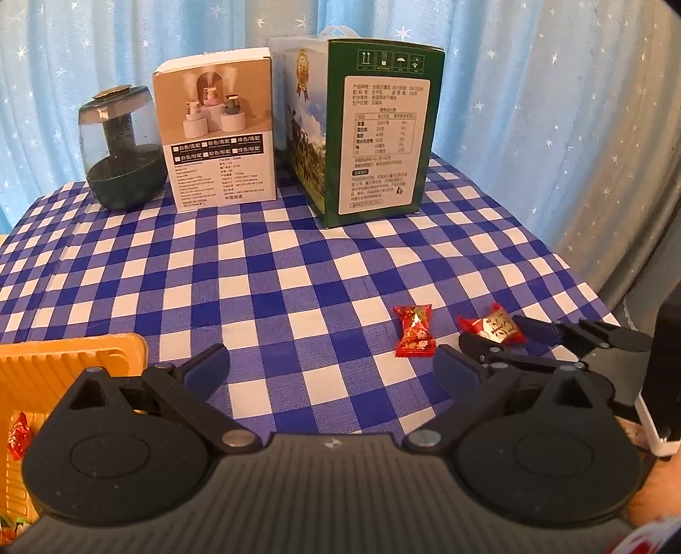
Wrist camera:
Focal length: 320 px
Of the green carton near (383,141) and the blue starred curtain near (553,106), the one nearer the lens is the green carton.
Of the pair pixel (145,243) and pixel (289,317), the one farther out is pixel (145,243).
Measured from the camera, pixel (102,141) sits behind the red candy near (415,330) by 75 mm.
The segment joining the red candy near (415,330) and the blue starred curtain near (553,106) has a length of 670 mm.
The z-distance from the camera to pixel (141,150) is 359 mm.
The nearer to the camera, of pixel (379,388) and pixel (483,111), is pixel (379,388).
